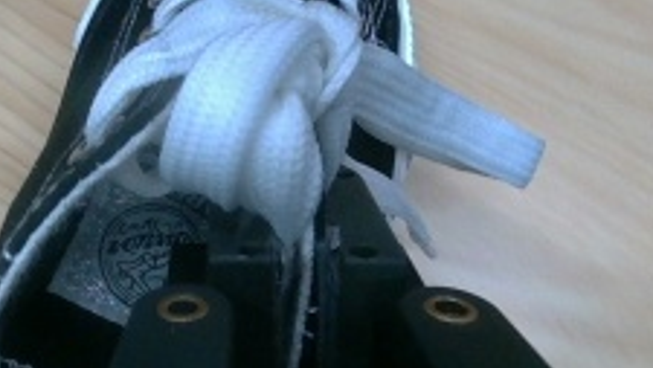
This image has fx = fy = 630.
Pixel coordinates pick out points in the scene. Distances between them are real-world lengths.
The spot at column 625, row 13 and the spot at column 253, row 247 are 9.2 inches apart.
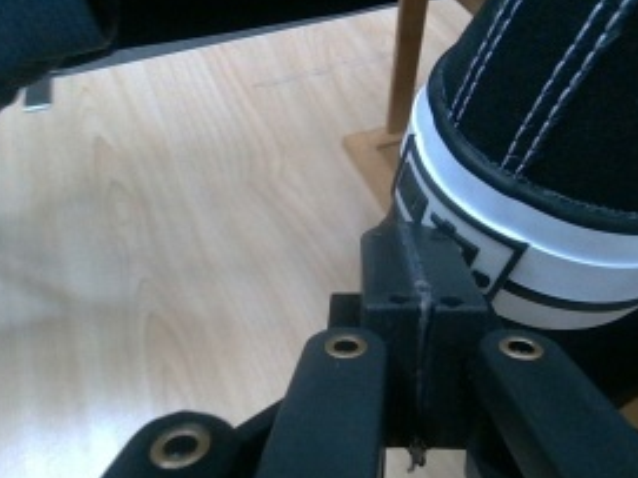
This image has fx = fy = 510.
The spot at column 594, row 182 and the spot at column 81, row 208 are 14.4 inches apart.
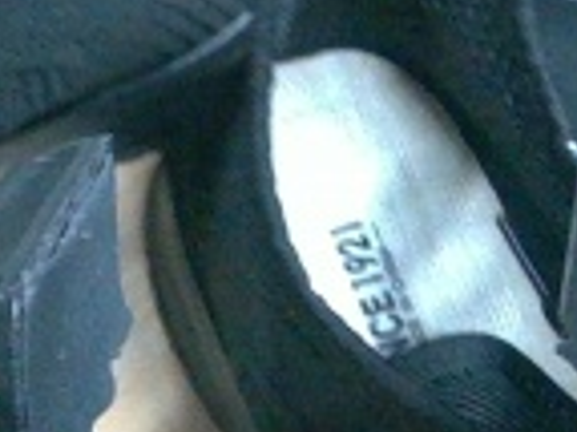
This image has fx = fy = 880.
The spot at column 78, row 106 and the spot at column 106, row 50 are 0.6 inches apart.
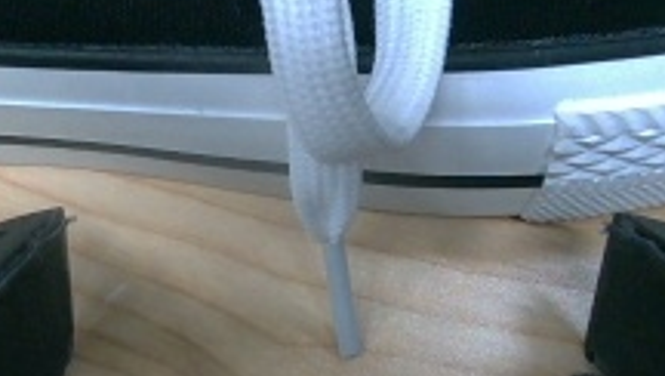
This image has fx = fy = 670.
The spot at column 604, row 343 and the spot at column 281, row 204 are 2.1 inches apart.
